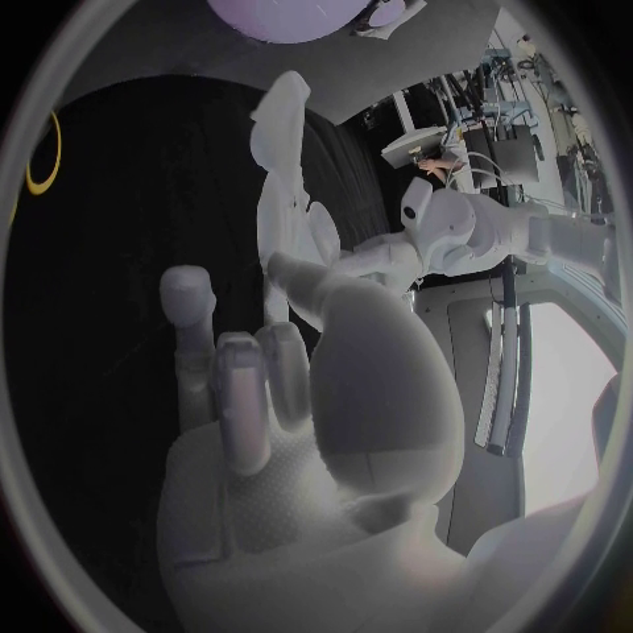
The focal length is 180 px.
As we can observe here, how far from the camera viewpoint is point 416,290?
266.5 centimetres
